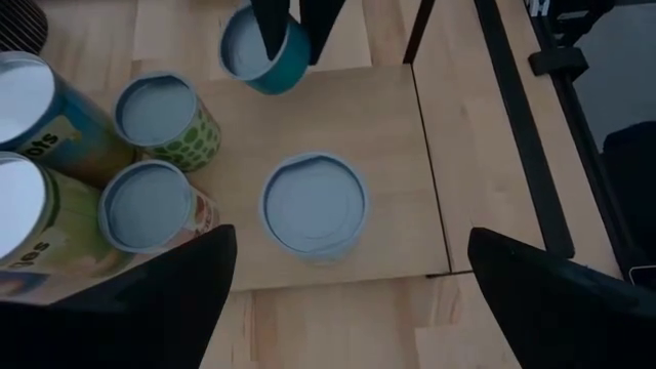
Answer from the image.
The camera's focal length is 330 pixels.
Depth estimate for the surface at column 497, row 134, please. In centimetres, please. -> 34.6 centimetres
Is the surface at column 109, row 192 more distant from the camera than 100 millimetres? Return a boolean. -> true
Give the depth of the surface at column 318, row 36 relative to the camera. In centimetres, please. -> 25.3 centimetres
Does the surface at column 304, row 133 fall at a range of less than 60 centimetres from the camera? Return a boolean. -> true
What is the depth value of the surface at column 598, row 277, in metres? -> 0.072 metres
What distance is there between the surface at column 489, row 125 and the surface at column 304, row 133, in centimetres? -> 19.8 centimetres
